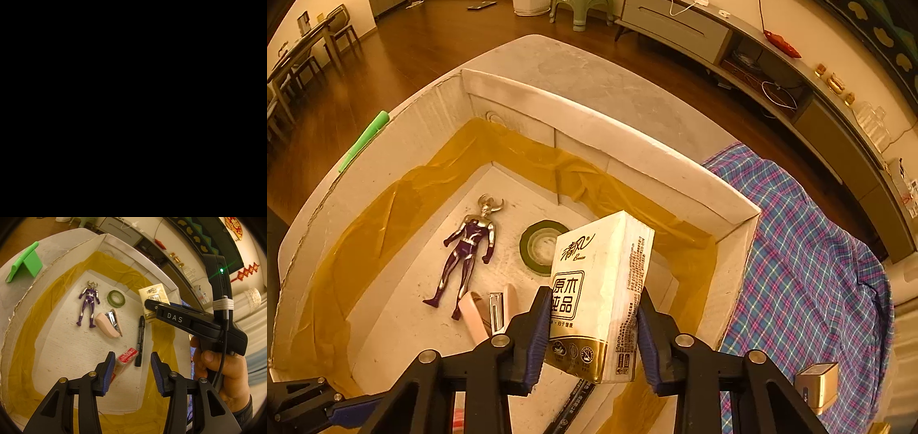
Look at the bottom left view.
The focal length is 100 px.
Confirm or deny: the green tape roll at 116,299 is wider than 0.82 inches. Yes.
